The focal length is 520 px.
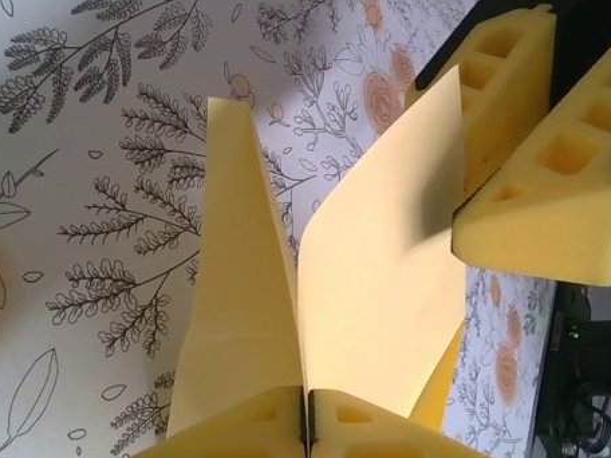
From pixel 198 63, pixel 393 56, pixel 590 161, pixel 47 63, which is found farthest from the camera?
pixel 393 56

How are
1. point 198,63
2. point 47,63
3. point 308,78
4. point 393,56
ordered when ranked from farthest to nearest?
1. point 393,56
2. point 308,78
3. point 198,63
4. point 47,63

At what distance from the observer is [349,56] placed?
258mm

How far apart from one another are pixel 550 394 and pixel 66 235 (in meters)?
0.39

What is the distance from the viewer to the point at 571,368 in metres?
0.43

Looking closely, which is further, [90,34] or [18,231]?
[90,34]

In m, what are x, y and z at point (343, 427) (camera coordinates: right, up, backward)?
(0.005, -0.029, -0.075)

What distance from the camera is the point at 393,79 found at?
0.29 metres

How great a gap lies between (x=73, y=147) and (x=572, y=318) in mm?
452

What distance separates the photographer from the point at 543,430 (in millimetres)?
384

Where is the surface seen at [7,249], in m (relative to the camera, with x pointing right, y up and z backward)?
(-0.071, -0.005, -0.122)

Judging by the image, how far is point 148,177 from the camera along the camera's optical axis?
0.15 meters

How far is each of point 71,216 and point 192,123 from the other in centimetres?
5.4

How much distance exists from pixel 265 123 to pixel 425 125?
0.10 meters

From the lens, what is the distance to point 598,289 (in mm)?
603

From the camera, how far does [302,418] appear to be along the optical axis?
78 mm

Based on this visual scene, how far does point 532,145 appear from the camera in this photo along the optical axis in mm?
120

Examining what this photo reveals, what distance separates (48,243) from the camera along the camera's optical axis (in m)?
0.13

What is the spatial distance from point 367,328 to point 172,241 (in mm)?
67

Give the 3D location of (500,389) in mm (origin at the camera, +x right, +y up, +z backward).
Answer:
(128, -105, -343)

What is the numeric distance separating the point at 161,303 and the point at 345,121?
0.13 meters

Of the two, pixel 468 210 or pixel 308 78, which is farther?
pixel 308 78
